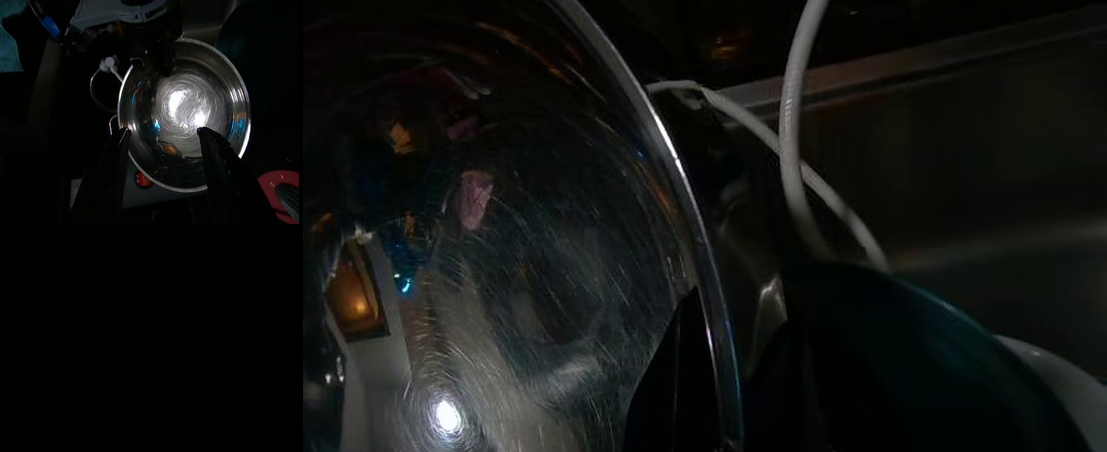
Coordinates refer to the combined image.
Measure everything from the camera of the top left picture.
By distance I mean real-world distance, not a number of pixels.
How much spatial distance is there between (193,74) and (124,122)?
0.399ft

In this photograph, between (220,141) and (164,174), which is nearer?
(220,141)

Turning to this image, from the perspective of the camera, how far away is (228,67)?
8.89 inches

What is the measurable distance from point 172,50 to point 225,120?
0.120m

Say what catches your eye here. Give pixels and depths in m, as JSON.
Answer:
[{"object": "bowl", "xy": [186, 112], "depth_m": 0.284}]

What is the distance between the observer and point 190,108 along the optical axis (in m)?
0.282

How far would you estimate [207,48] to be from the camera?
0.224m

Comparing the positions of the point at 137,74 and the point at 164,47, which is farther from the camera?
the point at 137,74

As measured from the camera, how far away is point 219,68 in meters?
0.241

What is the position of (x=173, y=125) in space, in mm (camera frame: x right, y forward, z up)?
(33, 291, -22)

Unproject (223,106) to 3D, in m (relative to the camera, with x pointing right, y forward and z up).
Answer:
(0.096, 0.255, 0.006)

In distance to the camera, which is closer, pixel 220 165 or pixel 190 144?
pixel 220 165

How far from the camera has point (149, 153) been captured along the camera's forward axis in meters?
0.284

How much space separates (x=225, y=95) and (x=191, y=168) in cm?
10.9

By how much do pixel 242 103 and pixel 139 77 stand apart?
0.465 ft

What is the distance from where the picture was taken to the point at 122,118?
0.276m

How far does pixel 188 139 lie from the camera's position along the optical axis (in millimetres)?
269

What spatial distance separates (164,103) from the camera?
295 mm
